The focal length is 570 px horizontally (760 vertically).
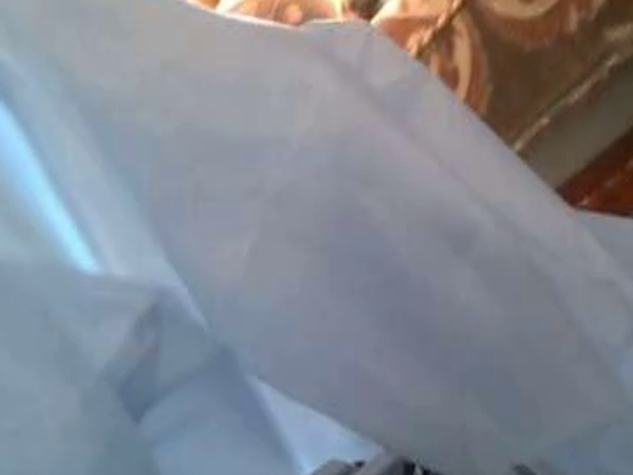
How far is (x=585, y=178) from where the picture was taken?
78.8 centimetres

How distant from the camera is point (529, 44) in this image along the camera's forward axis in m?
0.667

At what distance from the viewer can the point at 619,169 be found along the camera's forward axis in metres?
0.762

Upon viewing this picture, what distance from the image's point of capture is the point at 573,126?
0.767m

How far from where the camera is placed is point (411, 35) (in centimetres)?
73.1

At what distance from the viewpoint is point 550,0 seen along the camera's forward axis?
645mm

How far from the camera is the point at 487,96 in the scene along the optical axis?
0.703 metres

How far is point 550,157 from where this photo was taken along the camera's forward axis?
0.793 meters

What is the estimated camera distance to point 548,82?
0.671 metres
